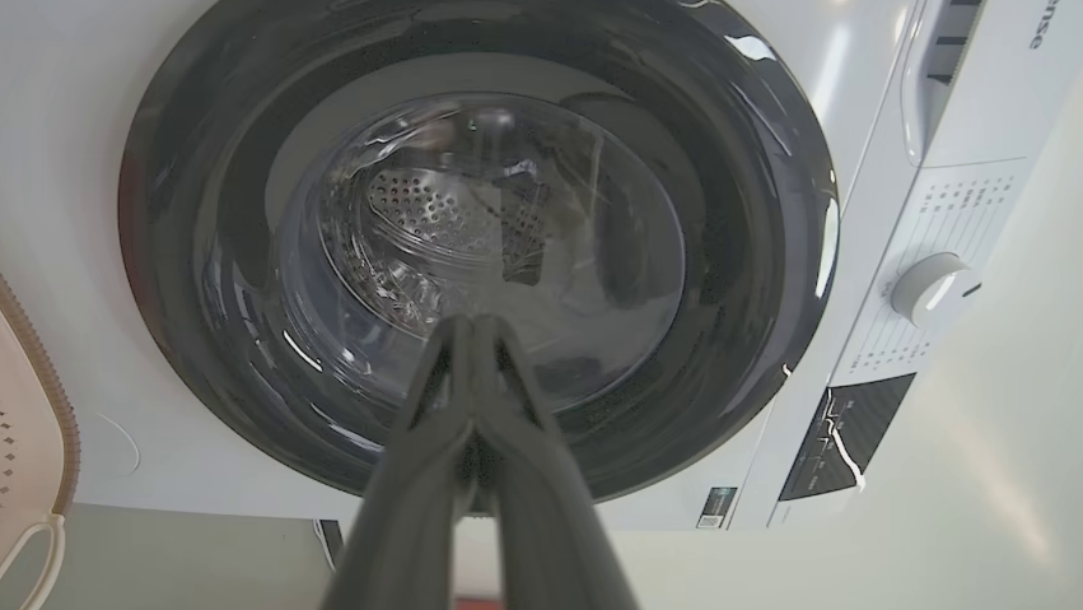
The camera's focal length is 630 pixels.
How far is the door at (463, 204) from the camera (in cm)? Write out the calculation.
Physical size ~ 49.8 cm
Endpoints: (118, 195), (826, 214)
Size in pixels = sqrt((826 - 118)**2 + (214 - 195)**2) = 708 px
Distance from the camera = focal length * physical size / size in pixels = 630 * 49.8 / 708 = 44.3 cm
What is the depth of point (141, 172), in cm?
43.1
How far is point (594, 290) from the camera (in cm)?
52.3
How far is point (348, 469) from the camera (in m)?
0.588
